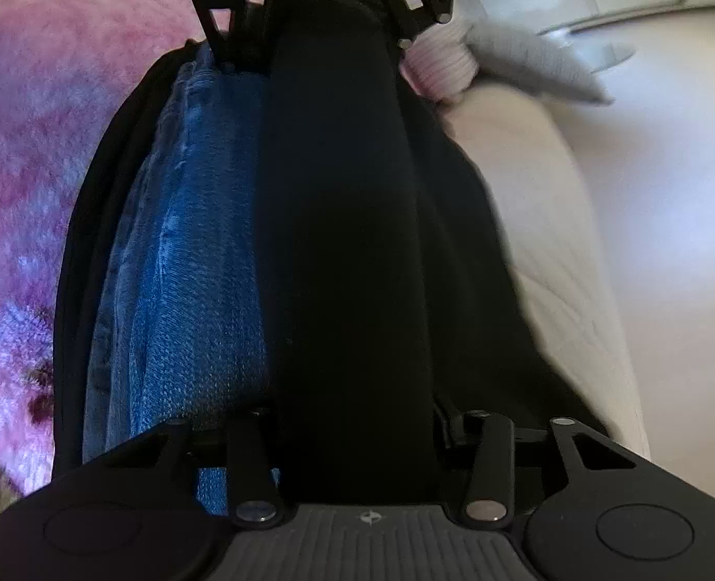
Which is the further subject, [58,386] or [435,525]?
[58,386]

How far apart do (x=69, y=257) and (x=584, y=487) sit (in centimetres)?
19.0

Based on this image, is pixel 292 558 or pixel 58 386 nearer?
pixel 292 558

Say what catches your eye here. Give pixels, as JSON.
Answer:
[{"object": "pink floral blanket", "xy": [17, 176]}]

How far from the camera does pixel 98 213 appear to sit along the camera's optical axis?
145mm

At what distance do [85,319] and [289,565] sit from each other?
0.432 ft

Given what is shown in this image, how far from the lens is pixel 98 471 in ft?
0.192

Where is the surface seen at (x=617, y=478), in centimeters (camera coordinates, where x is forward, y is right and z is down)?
(5.5, 5.0, 3.6)

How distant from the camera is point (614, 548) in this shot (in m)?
0.039

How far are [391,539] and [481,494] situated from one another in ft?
0.065

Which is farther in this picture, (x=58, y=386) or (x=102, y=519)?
(x=58, y=386)

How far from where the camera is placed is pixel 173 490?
0.189 feet

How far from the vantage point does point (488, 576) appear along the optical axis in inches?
1.56

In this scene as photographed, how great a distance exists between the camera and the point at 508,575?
39 mm

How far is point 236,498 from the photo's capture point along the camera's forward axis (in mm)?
59

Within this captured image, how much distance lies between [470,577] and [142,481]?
60 millimetres

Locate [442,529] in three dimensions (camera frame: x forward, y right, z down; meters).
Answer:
(0.051, 0.013, 0.037)

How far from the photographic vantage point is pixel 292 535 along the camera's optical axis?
0.050 meters
